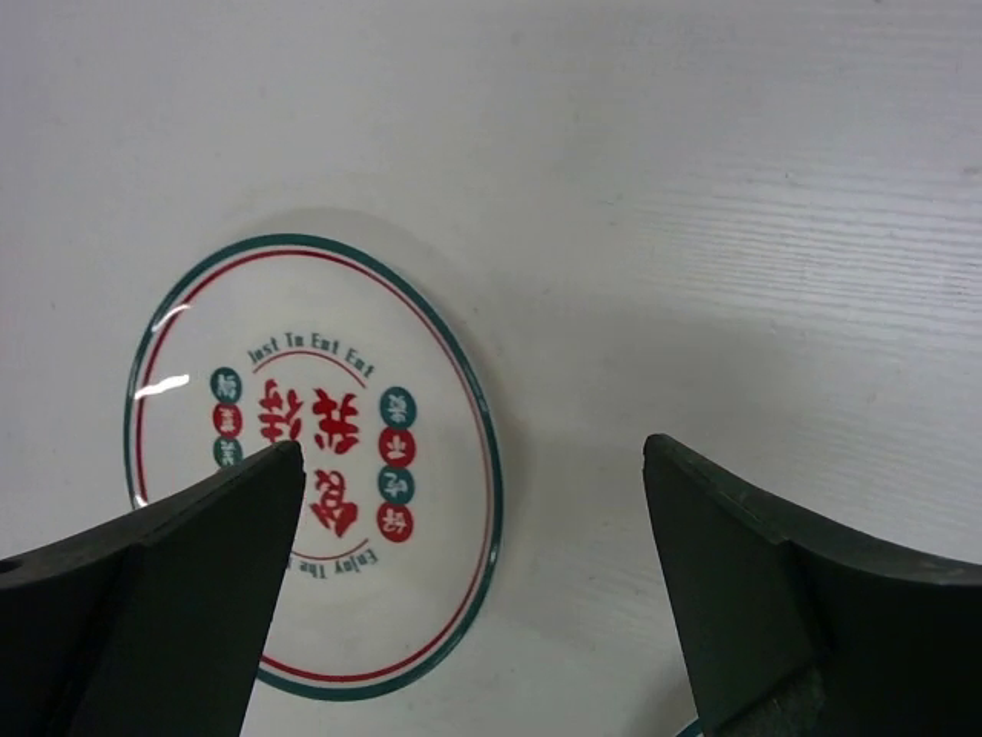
The plate at (292, 337) sits 0.272 m from the camera.
The TCP must translate sideways to align with the plate at (292, 337), by 0.085 m left.
